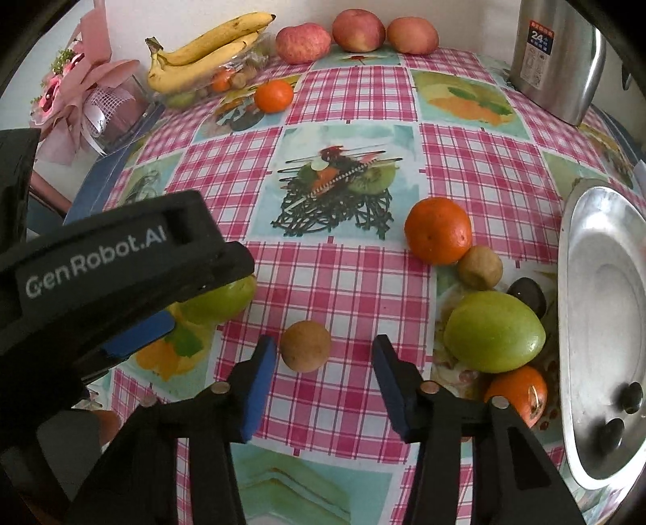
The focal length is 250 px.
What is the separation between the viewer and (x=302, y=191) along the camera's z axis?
0.168 metres

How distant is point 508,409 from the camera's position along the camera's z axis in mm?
54

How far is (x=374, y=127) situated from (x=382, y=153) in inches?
1.30

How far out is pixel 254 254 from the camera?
15.9cm

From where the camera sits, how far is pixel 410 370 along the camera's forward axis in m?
0.084

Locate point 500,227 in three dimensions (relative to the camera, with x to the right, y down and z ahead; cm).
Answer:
(11.6, -3.3, 12.9)

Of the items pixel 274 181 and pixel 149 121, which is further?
pixel 149 121

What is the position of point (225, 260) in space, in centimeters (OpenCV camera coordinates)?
(-3.9, -0.7, 9.5)

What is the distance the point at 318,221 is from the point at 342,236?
0.78 inches

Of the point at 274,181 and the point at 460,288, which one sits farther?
the point at 274,181

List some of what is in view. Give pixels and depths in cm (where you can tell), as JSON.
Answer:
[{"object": "large orange", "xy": [437, 230], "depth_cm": 10.8}, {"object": "steel plate", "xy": [605, 323]}, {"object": "small round brown fruit", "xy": [306, 346], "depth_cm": 11.3}]

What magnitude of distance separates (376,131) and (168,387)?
25.3 cm

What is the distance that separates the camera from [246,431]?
0.063 m

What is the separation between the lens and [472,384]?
0.349ft

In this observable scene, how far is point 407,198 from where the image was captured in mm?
149

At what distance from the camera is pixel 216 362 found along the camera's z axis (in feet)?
0.459

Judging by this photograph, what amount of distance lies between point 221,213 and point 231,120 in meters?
0.134

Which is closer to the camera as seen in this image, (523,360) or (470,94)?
(523,360)
